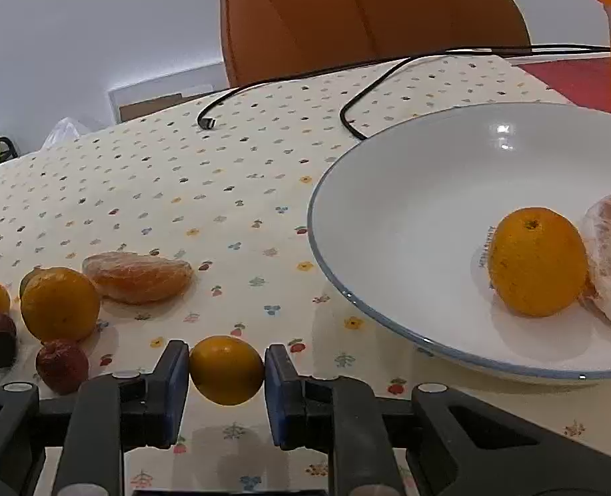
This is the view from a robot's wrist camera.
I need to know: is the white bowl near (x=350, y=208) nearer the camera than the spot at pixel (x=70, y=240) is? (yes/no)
yes
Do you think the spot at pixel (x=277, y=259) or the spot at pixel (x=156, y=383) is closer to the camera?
The spot at pixel (x=156, y=383) is closest.
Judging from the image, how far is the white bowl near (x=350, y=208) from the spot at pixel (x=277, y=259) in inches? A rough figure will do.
I get 2 inches.
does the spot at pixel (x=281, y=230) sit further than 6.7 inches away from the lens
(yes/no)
yes
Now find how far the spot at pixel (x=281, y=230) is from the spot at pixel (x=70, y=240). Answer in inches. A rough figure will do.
Around 6 inches, point to point.
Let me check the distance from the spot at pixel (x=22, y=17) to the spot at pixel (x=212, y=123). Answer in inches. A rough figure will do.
Around 61 inches, point to point.
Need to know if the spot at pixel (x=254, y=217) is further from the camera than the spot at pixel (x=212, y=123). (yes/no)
no
